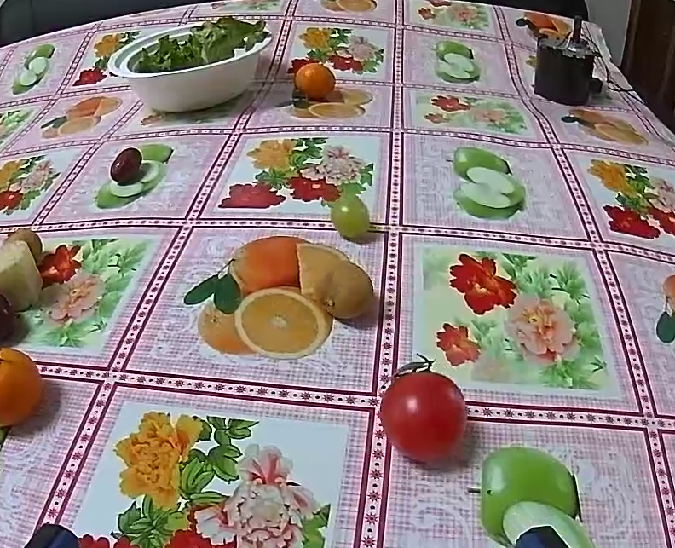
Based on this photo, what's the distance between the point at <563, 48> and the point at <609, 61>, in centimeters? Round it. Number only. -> 18
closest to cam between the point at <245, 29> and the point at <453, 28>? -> point at <245, 29>
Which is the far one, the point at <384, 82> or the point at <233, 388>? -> point at <384, 82>
